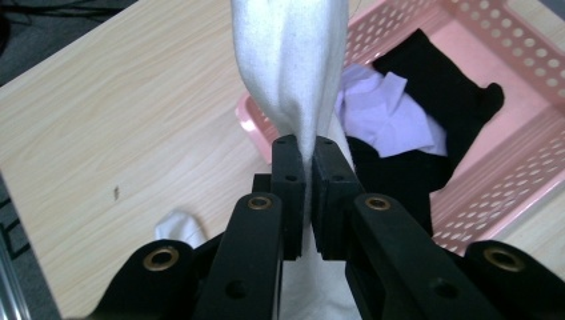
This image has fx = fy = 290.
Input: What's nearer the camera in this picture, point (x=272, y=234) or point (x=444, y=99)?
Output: point (x=272, y=234)
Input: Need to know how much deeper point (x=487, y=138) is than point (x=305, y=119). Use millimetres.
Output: 206
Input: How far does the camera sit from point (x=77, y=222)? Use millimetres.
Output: 329
